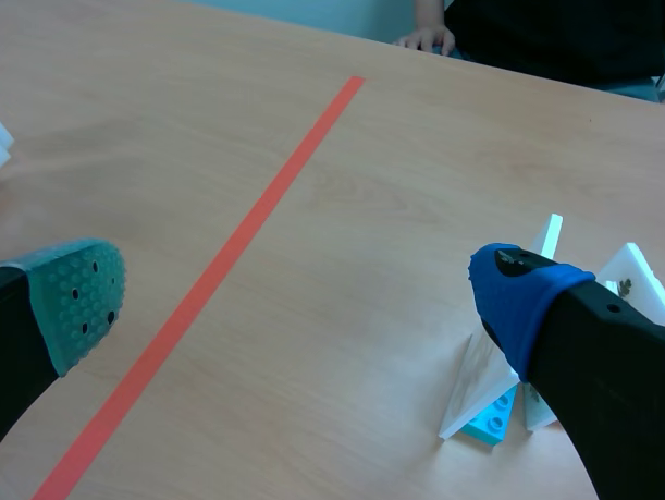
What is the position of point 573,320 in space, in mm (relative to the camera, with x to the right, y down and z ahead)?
(45, 13, 79)

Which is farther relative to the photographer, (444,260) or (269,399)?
(444,260)

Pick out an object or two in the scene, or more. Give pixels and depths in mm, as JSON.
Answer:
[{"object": "cyan brick", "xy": [491, 424], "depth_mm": 288}]

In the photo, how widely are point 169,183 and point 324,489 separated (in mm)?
329

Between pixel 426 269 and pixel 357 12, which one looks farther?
pixel 357 12

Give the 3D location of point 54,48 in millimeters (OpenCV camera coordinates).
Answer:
(-401, -292, 611)

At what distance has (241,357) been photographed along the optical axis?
338mm

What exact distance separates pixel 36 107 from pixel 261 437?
50.4 centimetres

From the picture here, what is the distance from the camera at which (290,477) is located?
0.947ft

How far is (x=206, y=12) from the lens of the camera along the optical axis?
0.664 m

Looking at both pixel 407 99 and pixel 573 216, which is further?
pixel 407 99

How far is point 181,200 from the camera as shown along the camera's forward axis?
0.434 metres

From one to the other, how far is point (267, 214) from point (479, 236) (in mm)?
207

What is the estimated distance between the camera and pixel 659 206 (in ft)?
1.397

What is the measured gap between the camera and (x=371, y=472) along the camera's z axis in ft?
0.951

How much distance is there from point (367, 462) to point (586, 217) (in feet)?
1.039

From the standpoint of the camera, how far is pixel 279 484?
286mm

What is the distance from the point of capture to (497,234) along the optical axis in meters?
0.407
